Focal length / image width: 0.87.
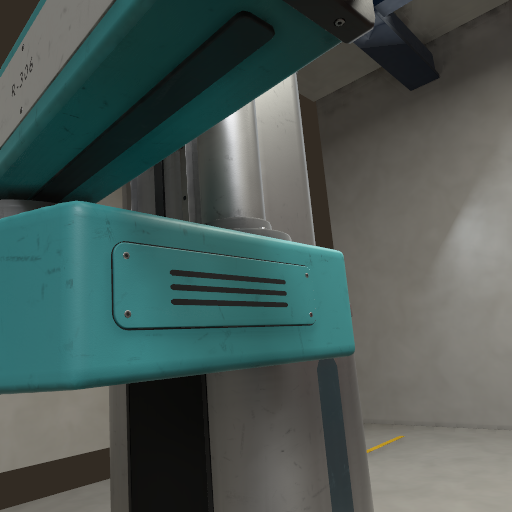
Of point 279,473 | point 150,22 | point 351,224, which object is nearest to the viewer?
point 150,22

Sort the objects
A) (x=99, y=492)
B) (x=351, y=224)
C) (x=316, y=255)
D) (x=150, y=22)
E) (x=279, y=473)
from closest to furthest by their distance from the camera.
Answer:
(x=150, y=22)
(x=316, y=255)
(x=279, y=473)
(x=99, y=492)
(x=351, y=224)

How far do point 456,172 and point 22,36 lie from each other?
15.812 ft

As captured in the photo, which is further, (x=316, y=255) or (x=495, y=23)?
(x=495, y=23)

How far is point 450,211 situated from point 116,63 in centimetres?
480.0

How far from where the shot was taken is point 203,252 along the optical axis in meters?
0.267

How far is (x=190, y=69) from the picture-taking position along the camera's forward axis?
22.6cm

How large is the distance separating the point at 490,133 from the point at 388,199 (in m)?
1.175

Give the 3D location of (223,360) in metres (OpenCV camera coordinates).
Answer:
(-0.019, 0.061, 0.262)

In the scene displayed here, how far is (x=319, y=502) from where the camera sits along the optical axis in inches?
16.07

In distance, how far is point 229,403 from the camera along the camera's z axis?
41.1 cm

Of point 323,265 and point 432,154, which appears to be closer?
point 323,265

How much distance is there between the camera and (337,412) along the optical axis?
1.494 ft

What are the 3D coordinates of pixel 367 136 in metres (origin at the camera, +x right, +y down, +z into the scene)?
(1.309, -1.403, 5.292)

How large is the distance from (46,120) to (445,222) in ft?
15.679

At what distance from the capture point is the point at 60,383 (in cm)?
20.1

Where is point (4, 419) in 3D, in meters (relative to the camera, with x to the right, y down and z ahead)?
(-2.307, 1.500, 4.136)

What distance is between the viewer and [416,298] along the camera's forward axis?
15.442 feet

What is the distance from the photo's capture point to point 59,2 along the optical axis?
10.11 inches

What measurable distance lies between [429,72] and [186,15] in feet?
16.663

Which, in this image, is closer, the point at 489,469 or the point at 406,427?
the point at 489,469

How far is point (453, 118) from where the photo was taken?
4625mm

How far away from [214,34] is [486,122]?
4.919m
